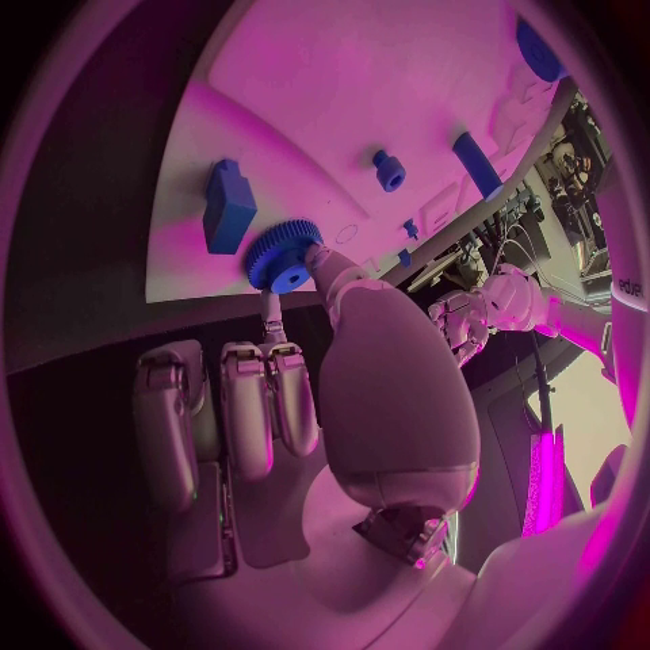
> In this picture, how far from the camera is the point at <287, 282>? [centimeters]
approximately 12.9cm
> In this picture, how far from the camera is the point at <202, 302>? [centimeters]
approximately 13.9cm
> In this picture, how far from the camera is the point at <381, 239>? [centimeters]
approximately 20.7cm
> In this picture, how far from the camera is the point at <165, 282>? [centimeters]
approximately 9.1cm
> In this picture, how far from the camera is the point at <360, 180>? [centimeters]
approximately 8.8cm
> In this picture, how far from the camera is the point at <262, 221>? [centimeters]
approximately 9.8cm
